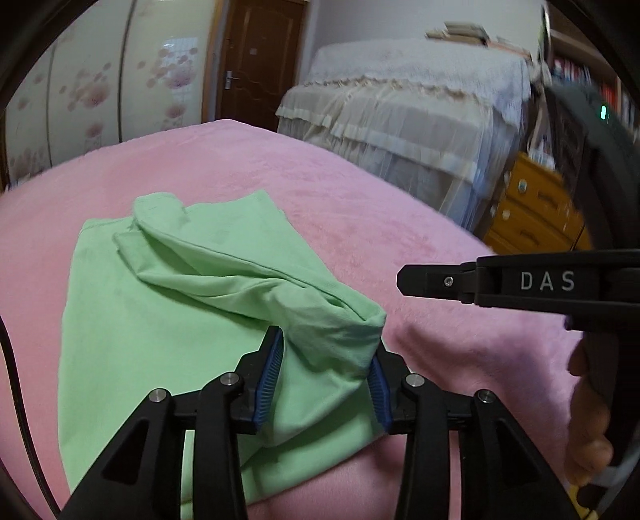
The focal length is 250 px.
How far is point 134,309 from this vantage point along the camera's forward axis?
14.7 cm

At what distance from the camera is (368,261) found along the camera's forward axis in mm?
236

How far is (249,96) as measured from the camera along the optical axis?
2080 millimetres

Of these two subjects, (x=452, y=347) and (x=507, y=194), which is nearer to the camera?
(x=452, y=347)

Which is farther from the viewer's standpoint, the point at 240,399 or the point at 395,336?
the point at 395,336

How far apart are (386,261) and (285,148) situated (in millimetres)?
461

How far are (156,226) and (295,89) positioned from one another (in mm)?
1790

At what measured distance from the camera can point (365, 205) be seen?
34.5 centimetres

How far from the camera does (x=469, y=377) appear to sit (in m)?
0.14

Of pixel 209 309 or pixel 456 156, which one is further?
pixel 456 156

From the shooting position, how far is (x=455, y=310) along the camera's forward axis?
0.20 metres

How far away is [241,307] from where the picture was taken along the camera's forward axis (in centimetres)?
14.4

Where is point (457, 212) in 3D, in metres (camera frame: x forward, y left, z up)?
(0.809, -0.526, 0.224)

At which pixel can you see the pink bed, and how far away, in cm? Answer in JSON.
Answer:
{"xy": [360, 224], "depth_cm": 29.4}

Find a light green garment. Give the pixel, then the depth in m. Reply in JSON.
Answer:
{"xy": [168, 312], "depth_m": 0.150}

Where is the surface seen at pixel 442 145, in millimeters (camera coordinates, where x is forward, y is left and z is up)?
(757, -467, 477)

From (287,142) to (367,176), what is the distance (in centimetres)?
30.6

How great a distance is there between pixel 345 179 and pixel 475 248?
0.25m

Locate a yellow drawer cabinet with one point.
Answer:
(532, 216)

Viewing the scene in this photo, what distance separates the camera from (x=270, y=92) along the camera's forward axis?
216.5 cm
